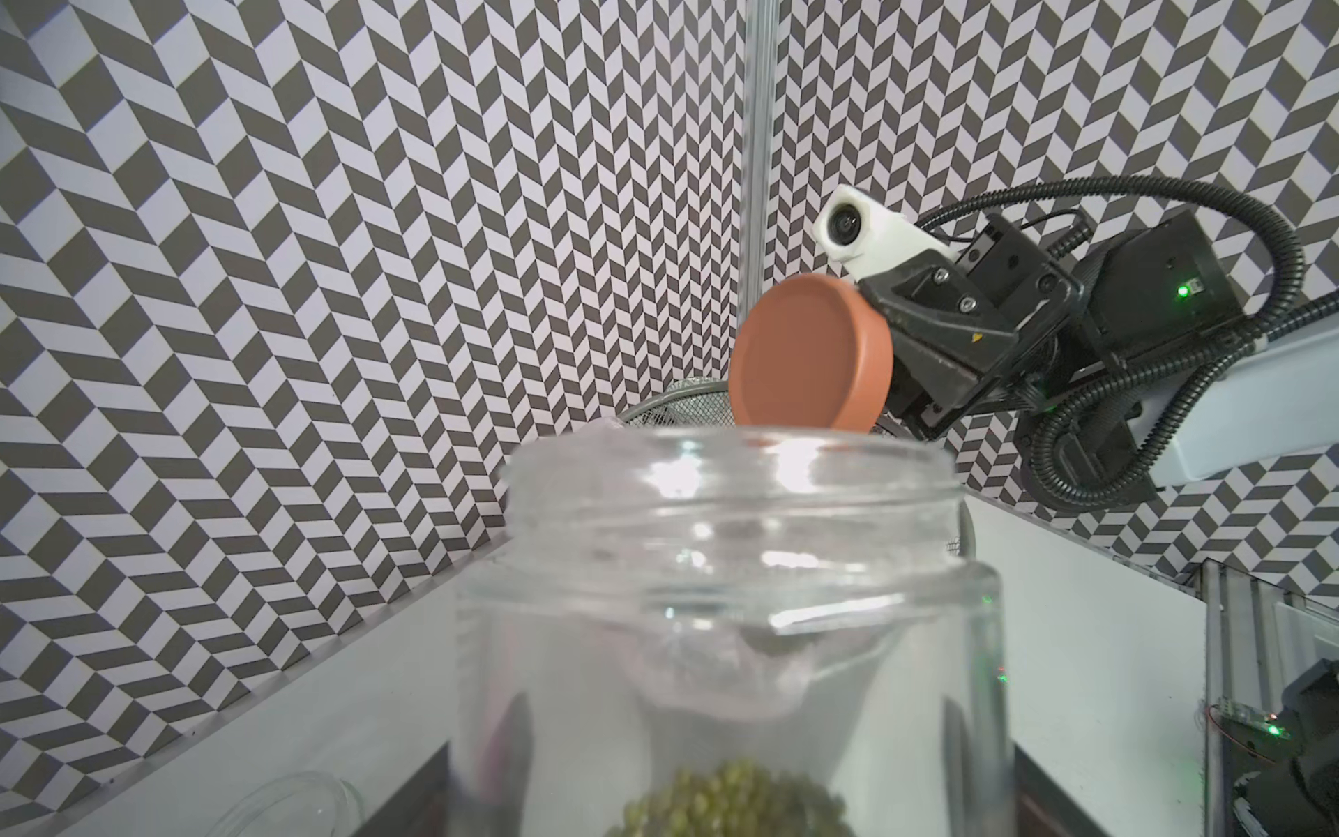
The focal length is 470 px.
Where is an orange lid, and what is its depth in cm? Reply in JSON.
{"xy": [820, 341], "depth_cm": 19.4}
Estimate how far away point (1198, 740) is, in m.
0.407
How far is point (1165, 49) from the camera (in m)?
0.435
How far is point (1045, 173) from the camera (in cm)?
51.9
